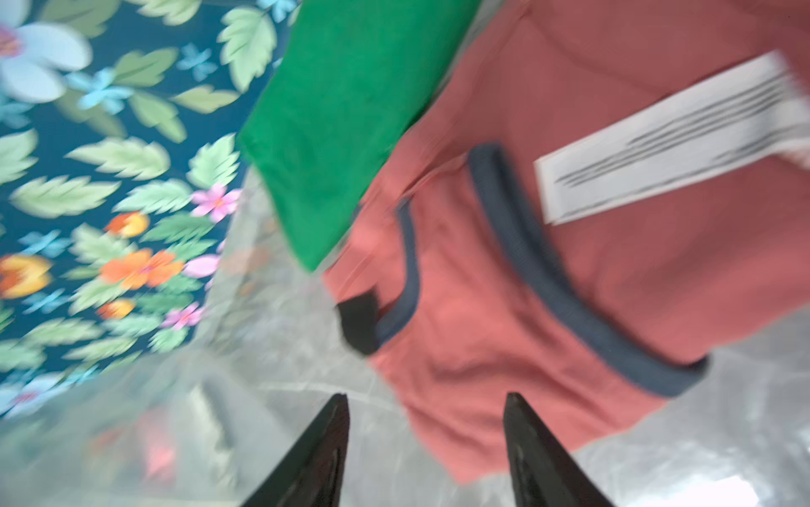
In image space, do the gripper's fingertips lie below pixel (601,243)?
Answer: yes
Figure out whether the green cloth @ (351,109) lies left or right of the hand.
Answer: left
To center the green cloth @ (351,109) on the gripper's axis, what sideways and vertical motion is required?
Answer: 53 millimetres to the left; 79 millimetres up
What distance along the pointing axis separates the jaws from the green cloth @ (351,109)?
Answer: 182 millimetres
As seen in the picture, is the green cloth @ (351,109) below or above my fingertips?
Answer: above
